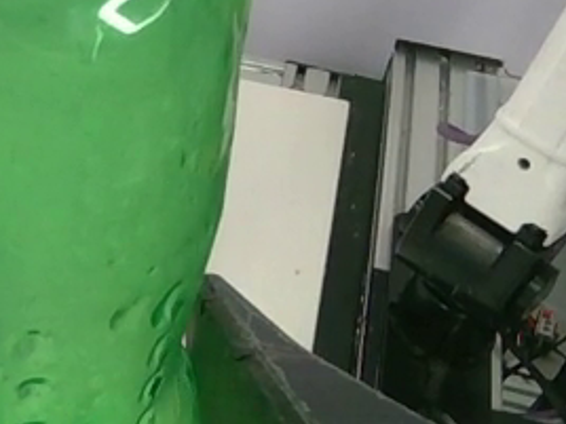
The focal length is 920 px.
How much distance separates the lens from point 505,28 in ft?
2.810

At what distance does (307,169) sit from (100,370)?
655mm

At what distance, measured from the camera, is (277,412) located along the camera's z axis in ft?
0.305

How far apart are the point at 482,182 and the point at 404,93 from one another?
30.9 centimetres

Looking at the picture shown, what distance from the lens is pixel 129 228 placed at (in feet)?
0.328

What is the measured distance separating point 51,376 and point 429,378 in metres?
0.551

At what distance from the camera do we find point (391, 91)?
33.02 inches

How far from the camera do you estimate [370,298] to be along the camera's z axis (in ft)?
2.213

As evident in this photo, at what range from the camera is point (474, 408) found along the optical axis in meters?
0.632

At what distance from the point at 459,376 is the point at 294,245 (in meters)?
0.145

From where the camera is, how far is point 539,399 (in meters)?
0.653

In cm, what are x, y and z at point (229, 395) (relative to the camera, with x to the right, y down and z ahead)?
(-0.7, 2.2, 11.3)

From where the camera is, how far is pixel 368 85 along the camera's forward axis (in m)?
0.850

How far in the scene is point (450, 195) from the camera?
548mm

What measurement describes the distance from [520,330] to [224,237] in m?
0.206

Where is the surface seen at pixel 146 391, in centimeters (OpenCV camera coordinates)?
(-1.7, 2.3, 11.7)

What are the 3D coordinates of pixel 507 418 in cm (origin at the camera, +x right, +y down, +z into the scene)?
(13.7, 13.1, 63.9)
